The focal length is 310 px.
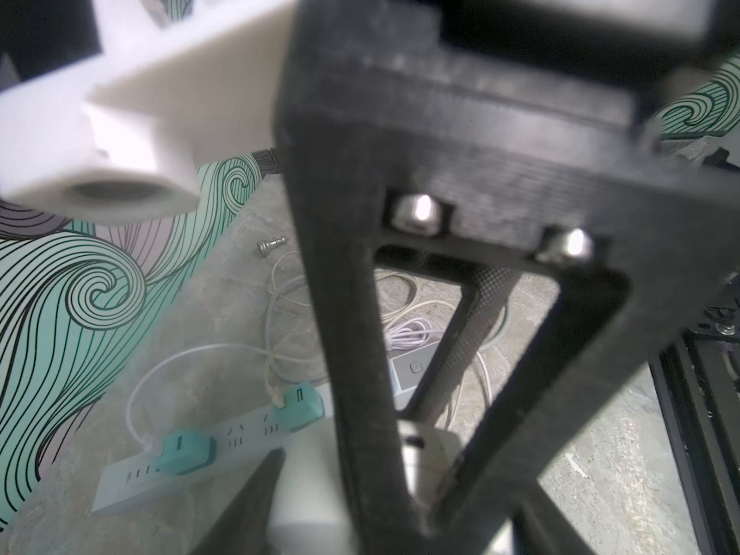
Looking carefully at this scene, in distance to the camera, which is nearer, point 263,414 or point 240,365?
point 263,414

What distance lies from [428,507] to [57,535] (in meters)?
0.542

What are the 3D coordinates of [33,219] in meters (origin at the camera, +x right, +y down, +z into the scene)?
(-0.435, -0.071, 0.430)

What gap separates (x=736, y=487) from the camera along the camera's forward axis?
247mm

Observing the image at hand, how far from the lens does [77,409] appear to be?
0.472 m

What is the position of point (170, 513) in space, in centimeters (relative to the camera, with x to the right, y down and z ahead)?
(-22.3, 24.8, 35.7)

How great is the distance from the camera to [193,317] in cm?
53.9

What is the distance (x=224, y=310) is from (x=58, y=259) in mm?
216

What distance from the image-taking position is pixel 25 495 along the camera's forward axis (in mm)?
422

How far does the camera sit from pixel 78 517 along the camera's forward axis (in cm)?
38.0

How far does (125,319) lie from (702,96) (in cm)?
100.7

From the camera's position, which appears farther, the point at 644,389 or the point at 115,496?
the point at 115,496

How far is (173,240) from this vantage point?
59.3cm

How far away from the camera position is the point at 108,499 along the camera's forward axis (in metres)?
0.352

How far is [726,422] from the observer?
27.3cm

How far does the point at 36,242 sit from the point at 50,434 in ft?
0.804

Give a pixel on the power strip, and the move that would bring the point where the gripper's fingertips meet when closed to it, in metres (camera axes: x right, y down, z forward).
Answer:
(235, 433), offset (-0.157, 0.114, 0.266)
